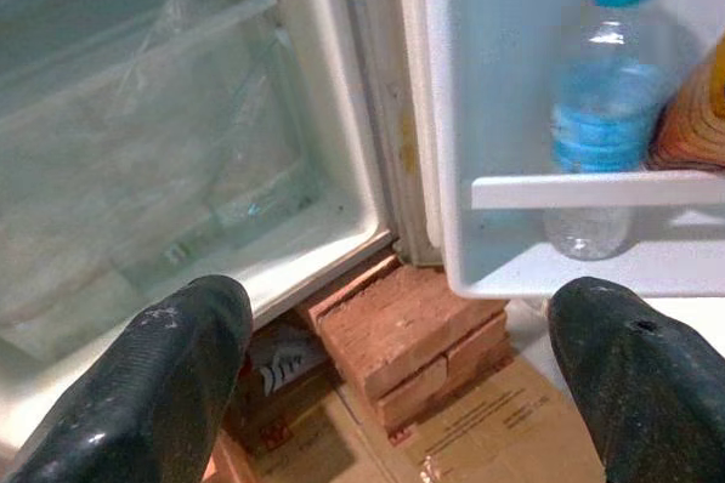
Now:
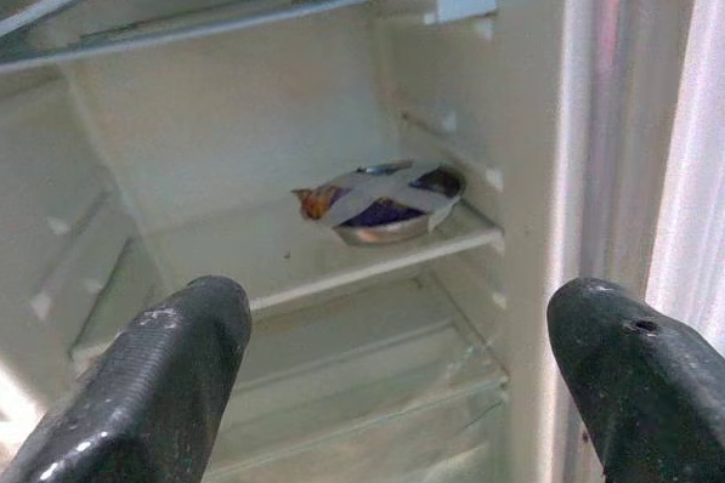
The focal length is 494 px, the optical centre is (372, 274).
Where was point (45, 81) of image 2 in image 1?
out of view
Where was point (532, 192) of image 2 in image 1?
out of view
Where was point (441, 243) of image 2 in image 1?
out of view
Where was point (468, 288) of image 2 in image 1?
out of view
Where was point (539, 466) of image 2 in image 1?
[338, 106]
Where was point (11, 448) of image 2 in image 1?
out of view
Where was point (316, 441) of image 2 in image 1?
[26, 130]
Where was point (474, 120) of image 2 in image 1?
out of view
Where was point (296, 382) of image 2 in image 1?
[2, 95]
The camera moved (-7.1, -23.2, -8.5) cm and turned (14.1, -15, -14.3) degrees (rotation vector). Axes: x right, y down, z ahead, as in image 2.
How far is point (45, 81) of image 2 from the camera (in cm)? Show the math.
Match in image 1: out of view, so can't triangulate
Depth by eye ≈ 46.7 cm
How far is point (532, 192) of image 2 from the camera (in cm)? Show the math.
Match in image 1: out of view, so can't triangulate
Depth by eye ≈ 37.5 cm
